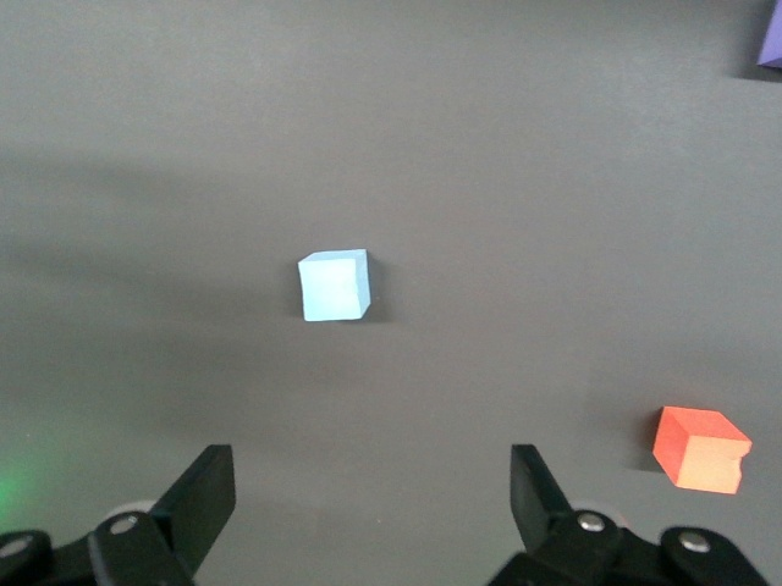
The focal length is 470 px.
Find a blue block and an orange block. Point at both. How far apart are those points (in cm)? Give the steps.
Blue block: at (332, 285), depth ≈ 46.8 cm
Orange block: at (699, 451), depth ≈ 47.4 cm
Offset in the image plane ≈ 40.6 cm
Depth offset = 47.4 - 46.8 = 0.6 cm
Straight-line distance = √(offset in the image plane² + depth offset²) = √(40.6² + 0.6²) = 40.6 cm
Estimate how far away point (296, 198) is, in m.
0.510
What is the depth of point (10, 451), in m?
0.631
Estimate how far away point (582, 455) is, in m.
0.552
